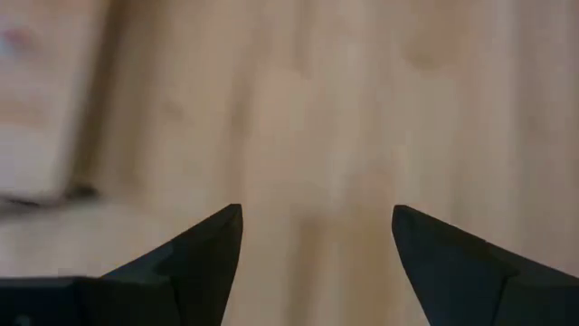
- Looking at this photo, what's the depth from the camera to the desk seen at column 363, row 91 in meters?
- 0.314 m
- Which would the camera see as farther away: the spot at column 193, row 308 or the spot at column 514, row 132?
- The spot at column 514, row 132
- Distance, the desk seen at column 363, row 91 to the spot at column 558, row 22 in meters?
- 0.205 m
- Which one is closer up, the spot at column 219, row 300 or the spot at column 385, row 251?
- The spot at column 219, row 300
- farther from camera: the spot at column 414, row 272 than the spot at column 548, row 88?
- No
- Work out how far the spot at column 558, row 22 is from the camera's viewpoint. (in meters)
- 0.294 m
